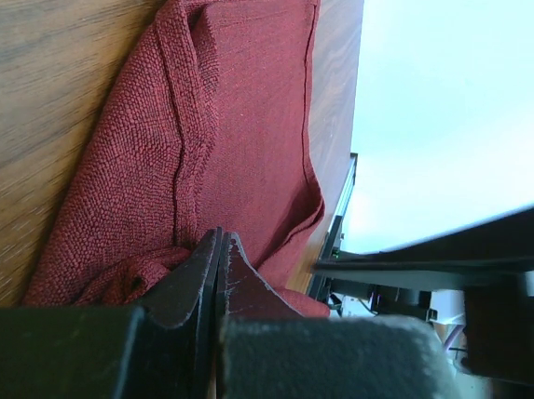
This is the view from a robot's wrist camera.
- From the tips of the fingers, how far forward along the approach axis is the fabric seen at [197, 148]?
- 12 mm.
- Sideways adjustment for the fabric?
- 7 mm to the left.
